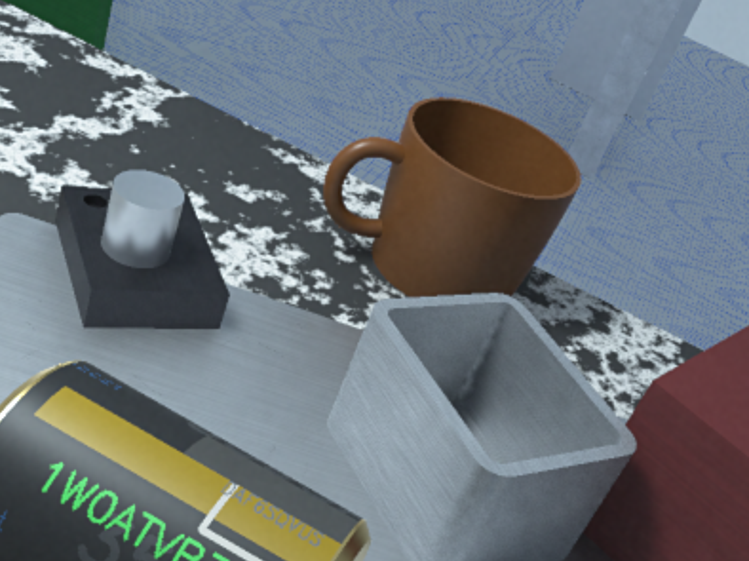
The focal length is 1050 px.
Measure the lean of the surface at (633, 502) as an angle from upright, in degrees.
about 0°
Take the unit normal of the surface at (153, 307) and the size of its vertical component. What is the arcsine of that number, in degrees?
about 0°
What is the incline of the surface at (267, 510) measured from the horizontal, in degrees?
about 1°
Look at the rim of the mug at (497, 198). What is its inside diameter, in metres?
about 0.09m
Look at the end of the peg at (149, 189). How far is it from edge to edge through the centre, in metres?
about 0.03m
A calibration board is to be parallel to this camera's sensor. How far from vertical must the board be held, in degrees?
about 32°
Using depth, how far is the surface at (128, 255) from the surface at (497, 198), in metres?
about 0.17m
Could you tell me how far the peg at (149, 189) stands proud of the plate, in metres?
about 0.03m
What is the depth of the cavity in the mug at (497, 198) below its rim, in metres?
about 0.07m
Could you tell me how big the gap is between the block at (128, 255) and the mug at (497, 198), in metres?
about 0.07m
